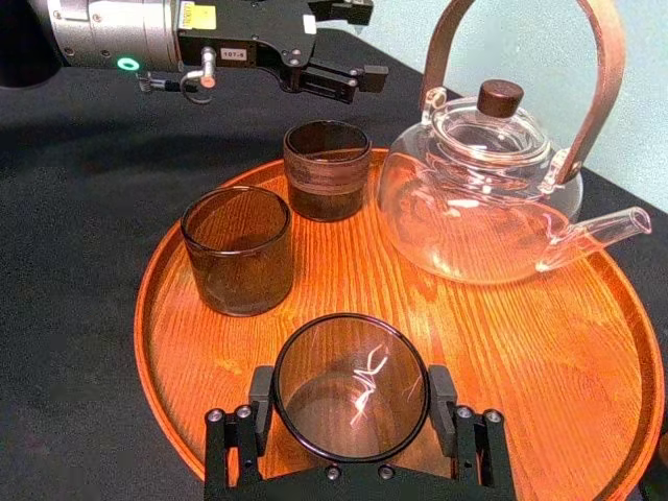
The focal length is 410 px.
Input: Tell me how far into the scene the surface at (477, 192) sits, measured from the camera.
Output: 25.9 centimetres
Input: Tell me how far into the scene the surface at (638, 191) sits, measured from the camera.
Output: 40.2 centimetres
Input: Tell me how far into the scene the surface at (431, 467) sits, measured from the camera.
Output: 20.1 centimetres
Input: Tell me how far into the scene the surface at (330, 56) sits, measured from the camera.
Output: 67.3 centimetres
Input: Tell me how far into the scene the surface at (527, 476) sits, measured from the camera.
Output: 20.2 centimetres
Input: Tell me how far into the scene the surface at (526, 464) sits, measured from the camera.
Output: 20.6 centimetres
